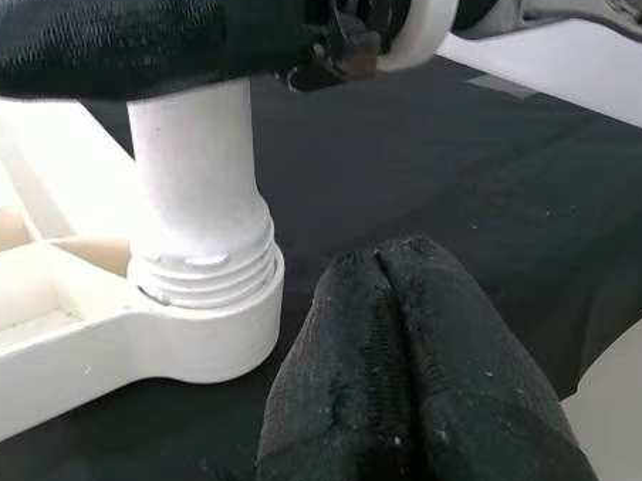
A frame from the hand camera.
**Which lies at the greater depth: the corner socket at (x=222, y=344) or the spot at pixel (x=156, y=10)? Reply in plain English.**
It would be the corner socket at (x=222, y=344).

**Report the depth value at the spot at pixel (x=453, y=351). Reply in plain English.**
Its depth is about 6.6 centimeters.

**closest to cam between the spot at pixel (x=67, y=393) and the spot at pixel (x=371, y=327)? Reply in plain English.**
That's the spot at pixel (x=371, y=327).

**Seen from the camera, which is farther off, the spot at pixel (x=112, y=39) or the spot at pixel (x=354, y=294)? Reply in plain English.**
That would be the spot at pixel (x=112, y=39).

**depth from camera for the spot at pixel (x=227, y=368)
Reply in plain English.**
I'd estimate 22.0 centimeters.

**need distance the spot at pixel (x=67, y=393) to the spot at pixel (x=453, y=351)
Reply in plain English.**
About 17.6 centimeters.

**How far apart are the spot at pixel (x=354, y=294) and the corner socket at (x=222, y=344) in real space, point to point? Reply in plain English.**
Looks like 14.4 centimeters.

